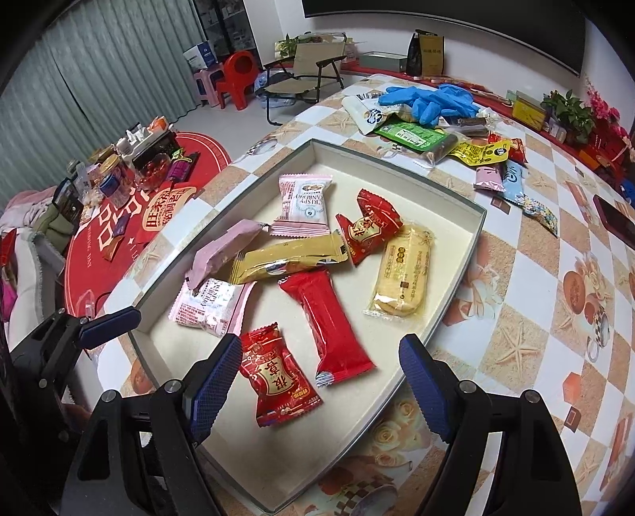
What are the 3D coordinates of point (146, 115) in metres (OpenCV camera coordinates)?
(-1.621, -1.441, 1.500)

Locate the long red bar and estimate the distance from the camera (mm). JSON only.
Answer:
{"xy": [328, 322], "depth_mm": 151}

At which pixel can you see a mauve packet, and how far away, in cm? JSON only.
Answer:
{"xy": [222, 254], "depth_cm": 18.1}

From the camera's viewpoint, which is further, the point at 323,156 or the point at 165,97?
the point at 165,97

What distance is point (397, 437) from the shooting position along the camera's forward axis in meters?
0.122

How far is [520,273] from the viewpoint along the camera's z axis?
0.516 ft

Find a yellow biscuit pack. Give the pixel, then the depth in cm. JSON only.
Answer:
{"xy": [403, 274], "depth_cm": 16.1}

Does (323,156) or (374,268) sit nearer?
(374,268)

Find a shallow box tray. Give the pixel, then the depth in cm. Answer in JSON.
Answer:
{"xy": [444, 264], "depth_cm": 17.2}

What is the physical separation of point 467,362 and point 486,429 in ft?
0.341

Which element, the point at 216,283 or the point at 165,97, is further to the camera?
the point at 165,97

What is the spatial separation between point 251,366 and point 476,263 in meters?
0.183

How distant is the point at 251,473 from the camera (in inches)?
4.65

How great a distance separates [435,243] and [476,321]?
7.1 centimetres

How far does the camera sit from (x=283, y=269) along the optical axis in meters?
0.174

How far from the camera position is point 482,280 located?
0.162 metres

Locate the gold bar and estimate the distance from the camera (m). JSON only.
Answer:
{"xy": [288, 258], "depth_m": 0.172}

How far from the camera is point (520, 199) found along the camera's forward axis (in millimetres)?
185

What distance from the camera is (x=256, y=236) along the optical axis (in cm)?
20.3

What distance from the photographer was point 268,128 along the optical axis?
1312mm

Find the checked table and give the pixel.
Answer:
(536, 286)

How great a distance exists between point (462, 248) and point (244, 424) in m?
0.211

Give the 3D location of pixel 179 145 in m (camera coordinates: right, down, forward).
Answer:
(-0.422, -0.375, 0.579)
